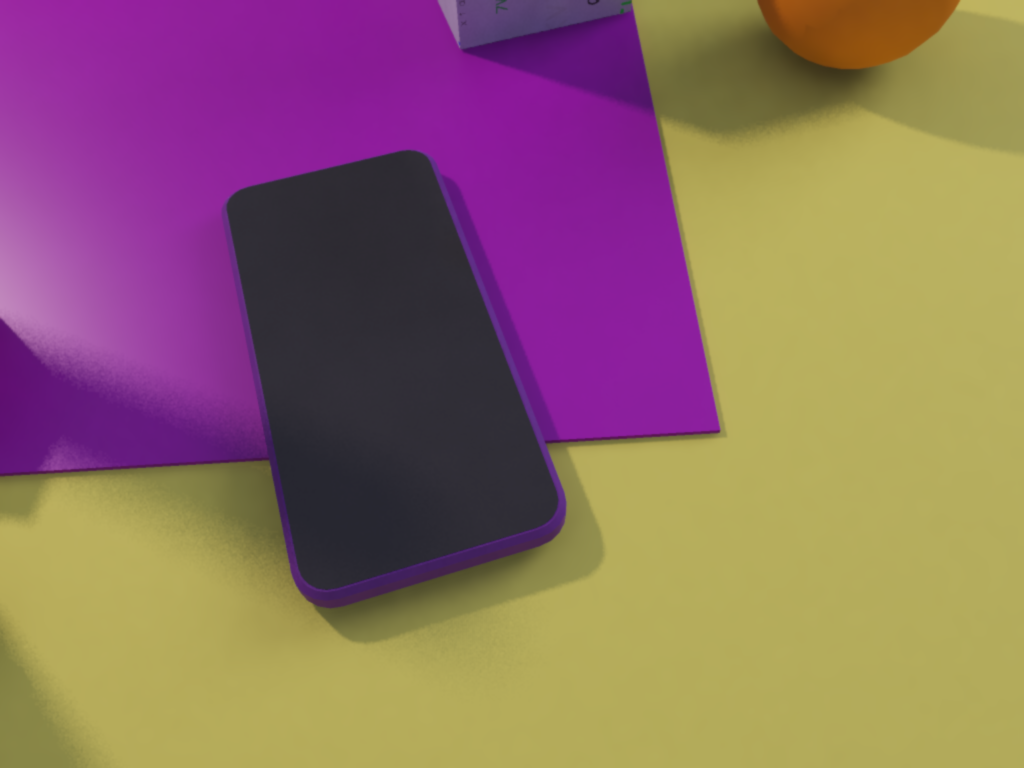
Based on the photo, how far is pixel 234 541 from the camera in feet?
0.77

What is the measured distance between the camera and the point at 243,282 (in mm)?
268

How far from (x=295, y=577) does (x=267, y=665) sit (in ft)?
0.07

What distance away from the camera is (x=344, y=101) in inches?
12.69

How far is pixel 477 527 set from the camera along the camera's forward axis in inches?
8.79

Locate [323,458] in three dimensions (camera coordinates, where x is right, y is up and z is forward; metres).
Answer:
(-0.047, -0.019, 0.235)

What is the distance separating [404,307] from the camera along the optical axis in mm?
261

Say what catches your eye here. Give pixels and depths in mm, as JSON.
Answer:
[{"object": "phone", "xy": [383, 381], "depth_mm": 247}]

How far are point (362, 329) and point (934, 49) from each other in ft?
0.76

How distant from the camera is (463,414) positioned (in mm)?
241

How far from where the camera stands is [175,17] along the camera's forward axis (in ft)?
1.15

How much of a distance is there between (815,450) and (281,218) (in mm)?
167

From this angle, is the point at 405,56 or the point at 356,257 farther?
the point at 405,56

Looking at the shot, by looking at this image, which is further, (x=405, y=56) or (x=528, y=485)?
(x=405, y=56)

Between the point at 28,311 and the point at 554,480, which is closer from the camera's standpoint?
the point at 554,480

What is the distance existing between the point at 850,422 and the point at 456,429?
105mm

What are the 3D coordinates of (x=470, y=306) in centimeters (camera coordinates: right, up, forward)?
(-1.2, 2.2, 26.1)

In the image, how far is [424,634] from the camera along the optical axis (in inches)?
8.64
